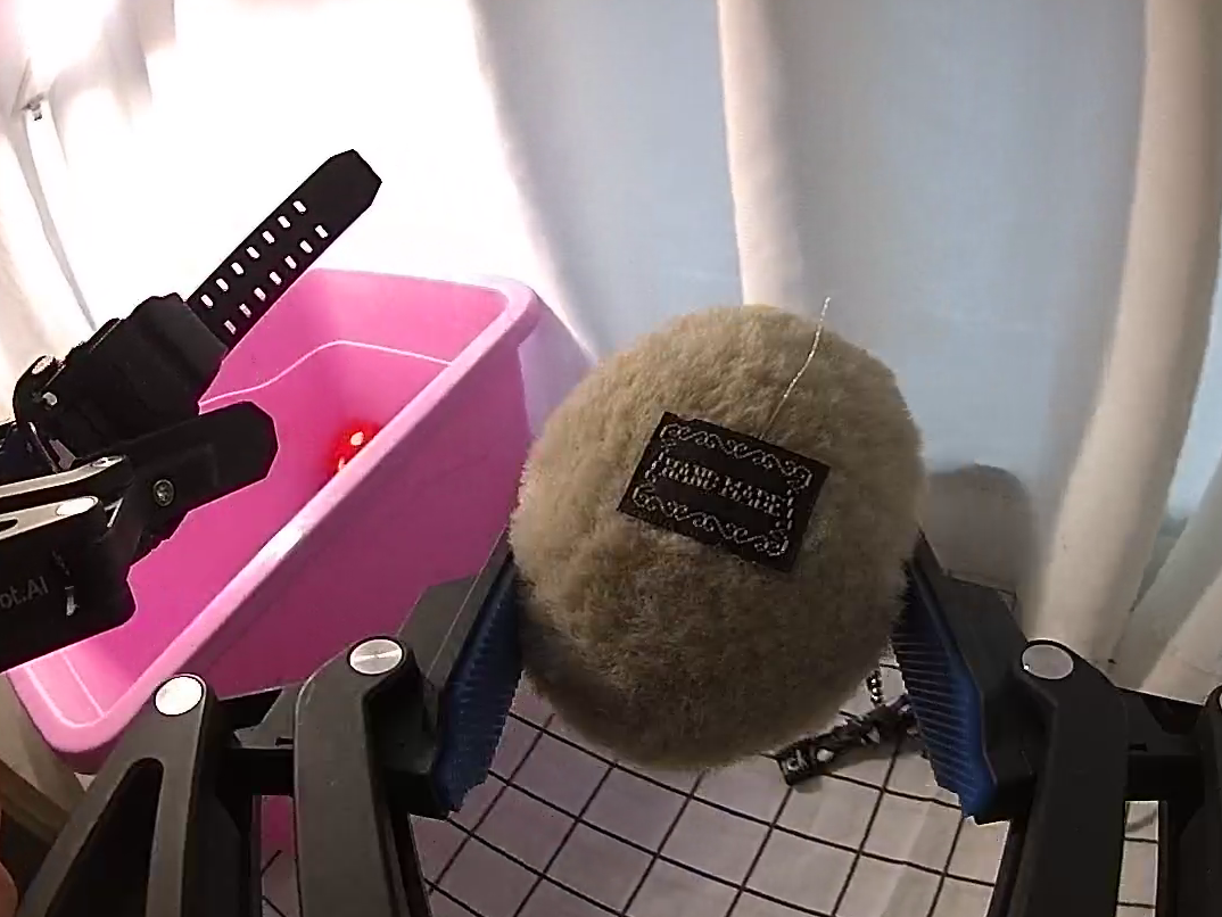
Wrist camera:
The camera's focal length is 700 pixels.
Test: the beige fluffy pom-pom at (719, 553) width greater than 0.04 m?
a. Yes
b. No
a

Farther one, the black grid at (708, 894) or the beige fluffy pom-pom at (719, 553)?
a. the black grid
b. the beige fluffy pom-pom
a

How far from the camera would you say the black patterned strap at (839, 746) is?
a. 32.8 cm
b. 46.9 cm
a

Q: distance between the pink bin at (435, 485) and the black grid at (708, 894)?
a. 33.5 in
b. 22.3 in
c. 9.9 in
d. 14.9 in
c

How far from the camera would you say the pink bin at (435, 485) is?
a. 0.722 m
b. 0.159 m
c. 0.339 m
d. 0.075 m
c

